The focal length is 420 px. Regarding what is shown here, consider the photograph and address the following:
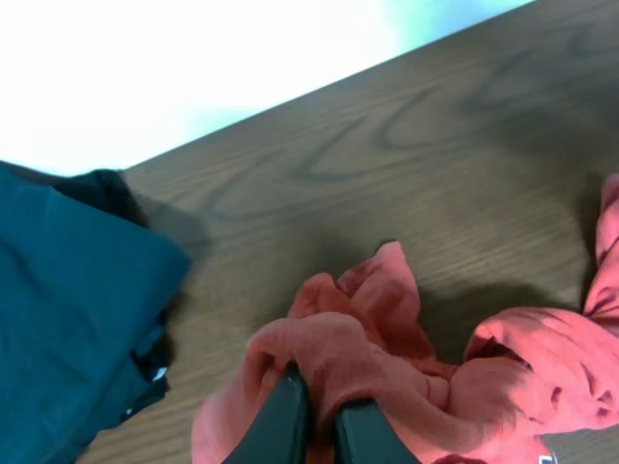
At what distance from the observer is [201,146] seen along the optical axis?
496mm

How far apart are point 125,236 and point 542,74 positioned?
1.490ft

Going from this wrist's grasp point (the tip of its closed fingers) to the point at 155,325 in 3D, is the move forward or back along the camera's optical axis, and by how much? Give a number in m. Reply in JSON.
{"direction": "forward", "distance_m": 0.240}

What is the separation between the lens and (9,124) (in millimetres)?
404

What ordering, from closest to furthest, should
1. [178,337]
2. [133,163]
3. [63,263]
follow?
[63,263], [178,337], [133,163]

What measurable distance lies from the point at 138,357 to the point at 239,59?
0.981 ft

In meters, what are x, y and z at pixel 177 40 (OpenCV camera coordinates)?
(-0.122, -0.178, 0.390)

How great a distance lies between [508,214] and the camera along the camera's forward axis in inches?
15.37

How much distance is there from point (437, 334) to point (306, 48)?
31.8 cm

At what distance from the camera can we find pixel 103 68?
15.34 inches

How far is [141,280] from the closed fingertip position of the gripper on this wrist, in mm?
271

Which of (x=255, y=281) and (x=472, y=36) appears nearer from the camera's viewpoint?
(x=255, y=281)

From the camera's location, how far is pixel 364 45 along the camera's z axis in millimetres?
467

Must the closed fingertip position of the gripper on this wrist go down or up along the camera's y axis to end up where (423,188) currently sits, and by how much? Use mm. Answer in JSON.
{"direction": "up", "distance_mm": 77}

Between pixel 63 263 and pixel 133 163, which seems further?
pixel 133 163

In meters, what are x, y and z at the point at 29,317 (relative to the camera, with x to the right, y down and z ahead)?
(-0.226, 0.069, 0.341)

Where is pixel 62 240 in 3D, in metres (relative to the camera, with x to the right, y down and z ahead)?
(-0.214, 0.007, 0.366)

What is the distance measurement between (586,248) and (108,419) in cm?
42.8

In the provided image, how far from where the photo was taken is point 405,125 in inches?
17.89

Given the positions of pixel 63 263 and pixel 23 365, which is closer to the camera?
pixel 23 365

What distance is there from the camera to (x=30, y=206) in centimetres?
38.8

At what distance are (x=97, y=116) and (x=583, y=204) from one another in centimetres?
48.2

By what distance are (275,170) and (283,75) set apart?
10.7 cm

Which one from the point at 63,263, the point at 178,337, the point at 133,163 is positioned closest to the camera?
the point at 63,263

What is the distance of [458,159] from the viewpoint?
42.6cm

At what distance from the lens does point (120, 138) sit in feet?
1.520

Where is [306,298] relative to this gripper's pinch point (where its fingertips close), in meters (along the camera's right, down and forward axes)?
(-0.004, 0.025, 0.276)
